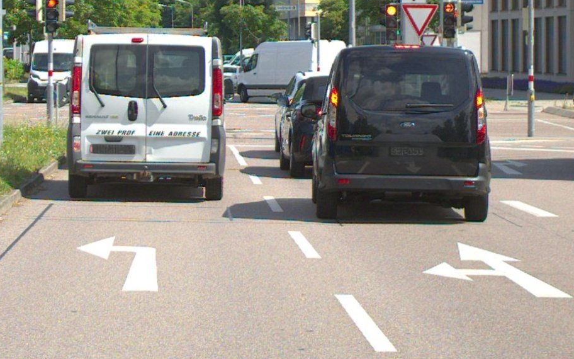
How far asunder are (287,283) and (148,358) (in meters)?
4.31

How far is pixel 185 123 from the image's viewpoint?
82.1ft

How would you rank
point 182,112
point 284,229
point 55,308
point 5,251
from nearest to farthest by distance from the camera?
point 55,308 → point 5,251 → point 284,229 → point 182,112

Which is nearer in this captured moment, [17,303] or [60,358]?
[60,358]

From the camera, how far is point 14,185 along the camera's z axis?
80.9ft

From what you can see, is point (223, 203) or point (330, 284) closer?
point (330, 284)

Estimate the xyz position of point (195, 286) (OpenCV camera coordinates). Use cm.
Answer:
(-66, 76, 1551)

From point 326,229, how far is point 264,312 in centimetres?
751

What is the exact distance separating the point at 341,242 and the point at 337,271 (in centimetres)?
315

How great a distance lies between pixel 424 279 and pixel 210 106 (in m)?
8.99

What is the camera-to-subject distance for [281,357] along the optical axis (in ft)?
38.0

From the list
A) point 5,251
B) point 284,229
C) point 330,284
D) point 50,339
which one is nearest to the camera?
point 50,339

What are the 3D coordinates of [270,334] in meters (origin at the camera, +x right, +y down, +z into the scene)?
(-0.09, 0.89, 12.61)

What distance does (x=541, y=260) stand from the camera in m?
18.5

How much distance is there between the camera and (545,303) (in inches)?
583

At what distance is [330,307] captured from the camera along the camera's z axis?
46.6 ft

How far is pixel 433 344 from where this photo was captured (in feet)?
40.4

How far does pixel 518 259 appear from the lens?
18.4m

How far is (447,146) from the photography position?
2210cm

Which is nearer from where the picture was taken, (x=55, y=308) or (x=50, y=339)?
(x=50, y=339)

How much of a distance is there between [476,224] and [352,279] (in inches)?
267

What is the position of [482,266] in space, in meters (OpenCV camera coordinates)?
(1.59, 0.70, 17.72)

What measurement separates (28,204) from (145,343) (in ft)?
37.5
